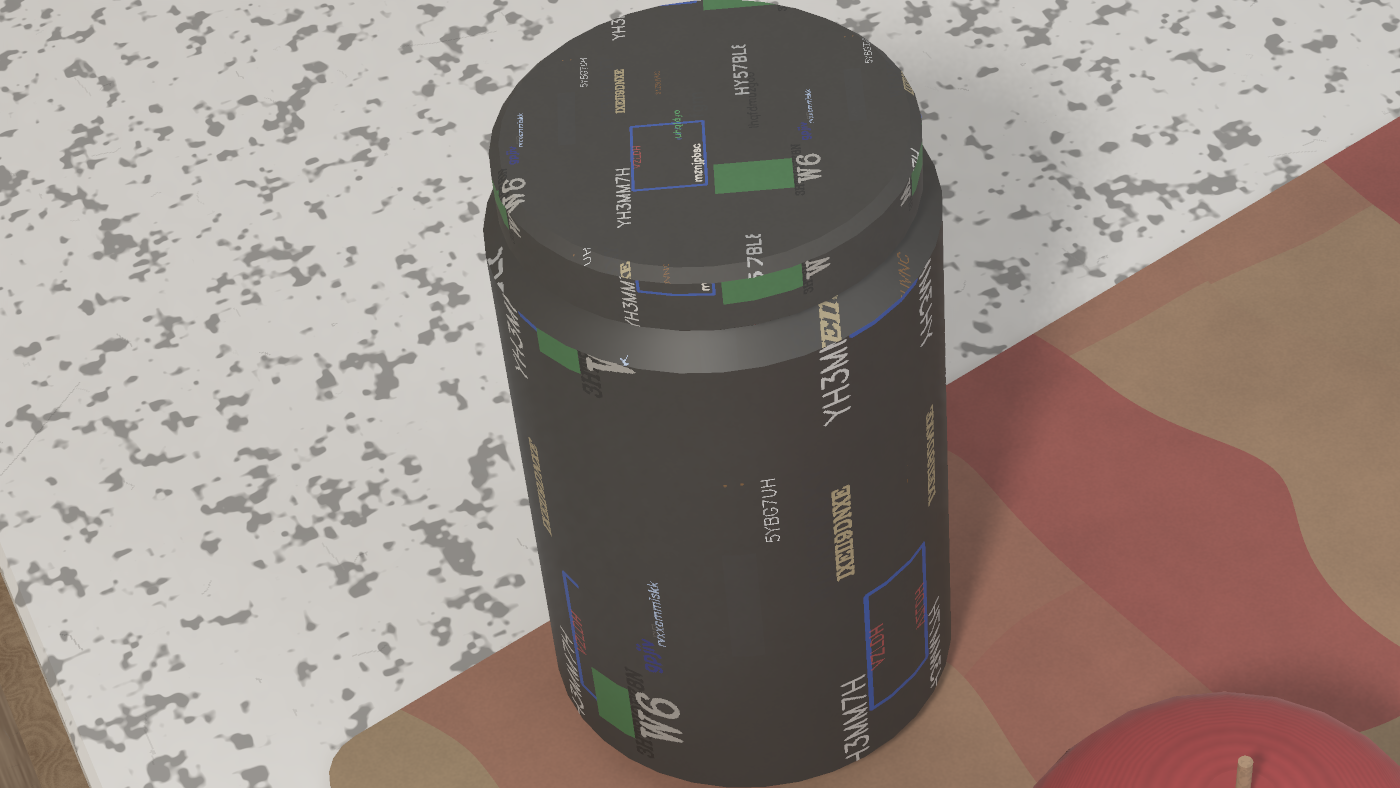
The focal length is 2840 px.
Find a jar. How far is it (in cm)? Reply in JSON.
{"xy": [729, 384], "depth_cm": 49.2}
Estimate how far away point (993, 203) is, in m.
0.703
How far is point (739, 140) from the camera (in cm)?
50.2
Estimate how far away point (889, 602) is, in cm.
55.1
